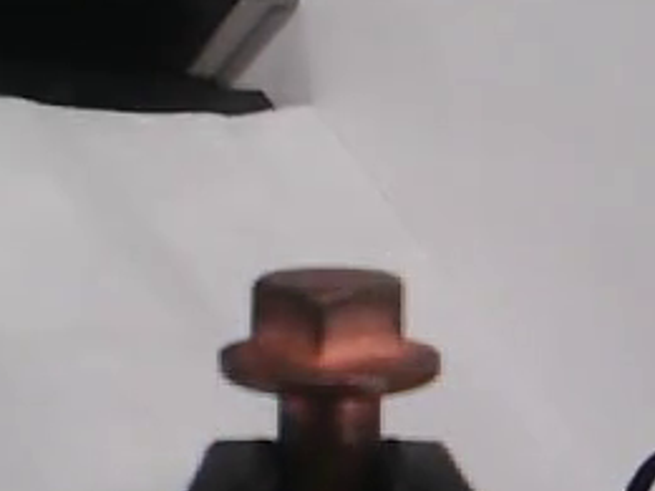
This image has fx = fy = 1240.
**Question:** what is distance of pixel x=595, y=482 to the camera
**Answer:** 78.6cm

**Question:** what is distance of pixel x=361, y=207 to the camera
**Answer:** 84.0cm

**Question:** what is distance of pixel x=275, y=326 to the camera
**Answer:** 11.2cm

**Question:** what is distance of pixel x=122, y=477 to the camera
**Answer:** 50.4cm

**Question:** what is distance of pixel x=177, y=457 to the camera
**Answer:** 53.5cm

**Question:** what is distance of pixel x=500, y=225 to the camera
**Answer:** 82.3cm

